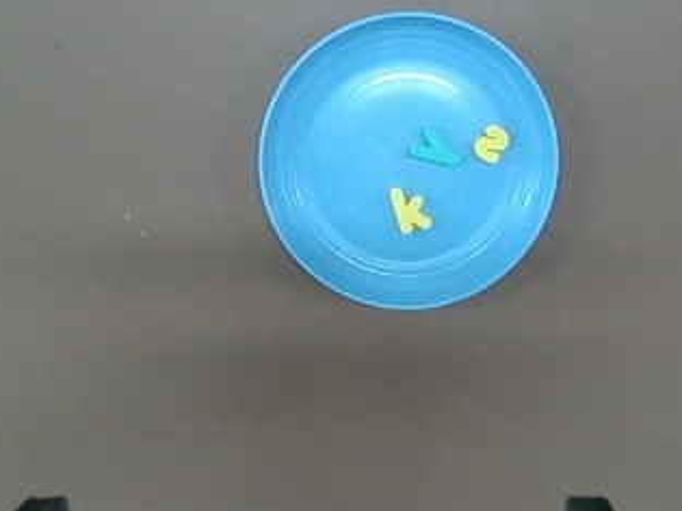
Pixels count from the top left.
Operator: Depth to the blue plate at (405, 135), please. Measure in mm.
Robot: Around 569 mm
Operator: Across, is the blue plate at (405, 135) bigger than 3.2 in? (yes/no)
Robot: Yes
